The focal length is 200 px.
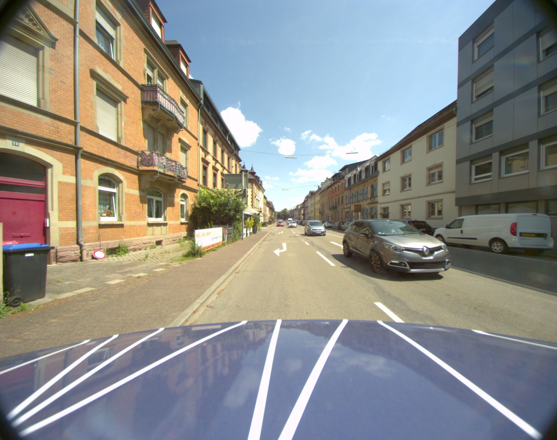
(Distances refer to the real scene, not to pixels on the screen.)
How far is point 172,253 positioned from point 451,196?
19901mm

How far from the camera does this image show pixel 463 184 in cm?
1394

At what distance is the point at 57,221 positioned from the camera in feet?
20.5

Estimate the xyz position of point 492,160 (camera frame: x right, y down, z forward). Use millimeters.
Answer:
(13120, -3784, 12036)

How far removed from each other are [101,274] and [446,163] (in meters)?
22.3

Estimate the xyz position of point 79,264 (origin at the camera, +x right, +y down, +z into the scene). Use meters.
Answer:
(-6.97, 1.48, 6.81)

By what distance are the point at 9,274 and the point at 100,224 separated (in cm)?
531

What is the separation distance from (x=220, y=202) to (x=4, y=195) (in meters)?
9.20

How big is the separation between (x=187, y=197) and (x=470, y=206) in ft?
66.0

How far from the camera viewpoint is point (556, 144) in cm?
939

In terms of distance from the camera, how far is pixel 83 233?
7022 millimetres

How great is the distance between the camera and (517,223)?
27.0 feet

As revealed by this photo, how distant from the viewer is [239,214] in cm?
1483

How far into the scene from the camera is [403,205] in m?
21.5

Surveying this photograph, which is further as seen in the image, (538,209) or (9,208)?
(538,209)

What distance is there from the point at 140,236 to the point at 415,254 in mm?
11462

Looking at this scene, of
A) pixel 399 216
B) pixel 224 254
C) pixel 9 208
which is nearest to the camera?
pixel 9 208

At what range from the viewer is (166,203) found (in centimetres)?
1197

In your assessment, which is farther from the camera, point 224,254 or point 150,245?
point 150,245

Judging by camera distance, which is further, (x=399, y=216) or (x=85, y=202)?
(x=399, y=216)

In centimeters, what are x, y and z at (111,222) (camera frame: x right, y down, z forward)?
(-722, -1, 842)

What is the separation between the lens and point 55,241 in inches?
244

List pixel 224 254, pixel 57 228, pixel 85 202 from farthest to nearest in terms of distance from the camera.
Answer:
pixel 224 254
pixel 85 202
pixel 57 228
